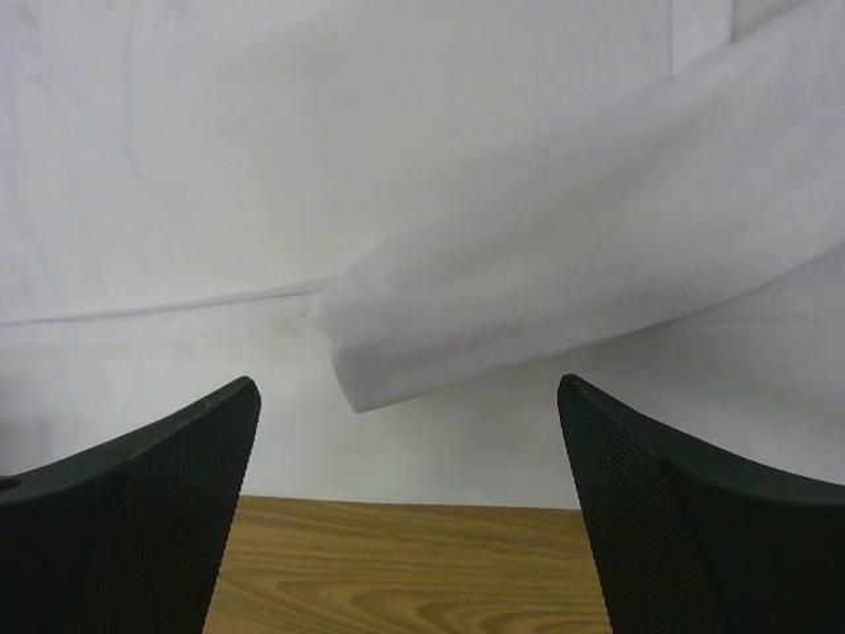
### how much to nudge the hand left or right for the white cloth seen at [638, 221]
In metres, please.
right by 0.068 metres

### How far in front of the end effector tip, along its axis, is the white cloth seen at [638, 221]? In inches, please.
1.4 inches

